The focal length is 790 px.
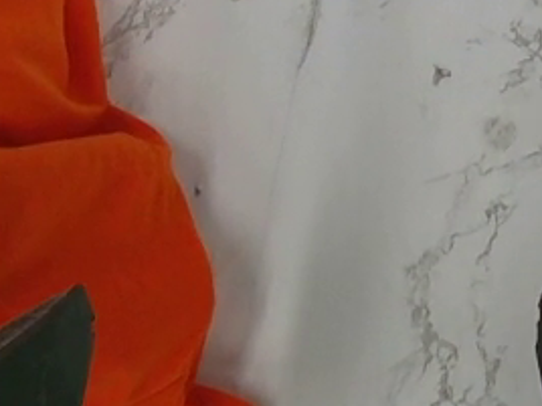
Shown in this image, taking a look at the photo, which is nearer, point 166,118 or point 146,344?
point 146,344

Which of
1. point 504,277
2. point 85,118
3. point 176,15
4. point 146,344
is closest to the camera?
point 146,344

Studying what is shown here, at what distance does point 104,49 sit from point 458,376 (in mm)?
180

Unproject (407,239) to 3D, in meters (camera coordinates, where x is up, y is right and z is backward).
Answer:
(-0.013, 0.051, -0.290)

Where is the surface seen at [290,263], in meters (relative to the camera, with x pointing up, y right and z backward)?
(-0.022, 0.007, -0.289)

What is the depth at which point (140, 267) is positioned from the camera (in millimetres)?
233

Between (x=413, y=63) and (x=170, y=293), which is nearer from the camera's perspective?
(x=170, y=293)

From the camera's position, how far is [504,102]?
0.981 ft

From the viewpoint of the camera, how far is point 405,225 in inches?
11.46

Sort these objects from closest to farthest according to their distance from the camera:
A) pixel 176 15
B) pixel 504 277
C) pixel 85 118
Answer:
pixel 85 118 < pixel 504 277 < pixel 176 15

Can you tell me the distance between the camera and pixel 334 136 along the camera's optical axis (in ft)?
0.98

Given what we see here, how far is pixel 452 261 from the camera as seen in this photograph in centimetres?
28.8

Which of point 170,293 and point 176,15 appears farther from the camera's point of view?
point 176,15

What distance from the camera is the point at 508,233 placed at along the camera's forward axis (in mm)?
290

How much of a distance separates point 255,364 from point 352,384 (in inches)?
1.39

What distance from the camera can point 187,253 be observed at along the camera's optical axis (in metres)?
0.25

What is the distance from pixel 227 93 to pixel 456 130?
0.09 metres

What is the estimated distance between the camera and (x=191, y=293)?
240 millimetres

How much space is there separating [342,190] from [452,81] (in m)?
0.06

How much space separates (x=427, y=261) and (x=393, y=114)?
0.06 meters

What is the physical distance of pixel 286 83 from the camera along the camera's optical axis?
0.990 feet

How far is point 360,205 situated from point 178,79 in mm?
84

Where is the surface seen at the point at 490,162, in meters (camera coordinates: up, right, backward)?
(0.015, 0.083, -0.295)
